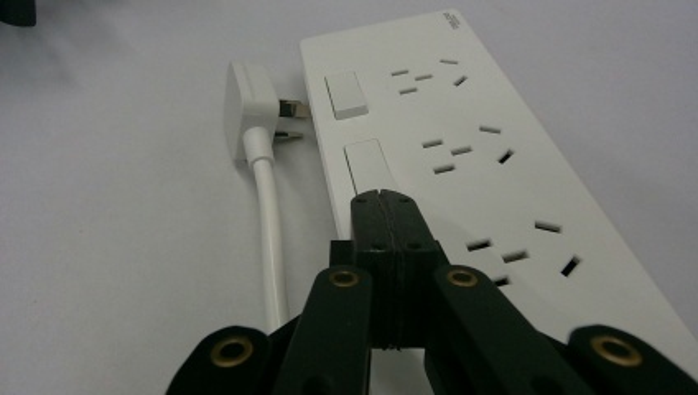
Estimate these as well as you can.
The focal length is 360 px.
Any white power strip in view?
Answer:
yes
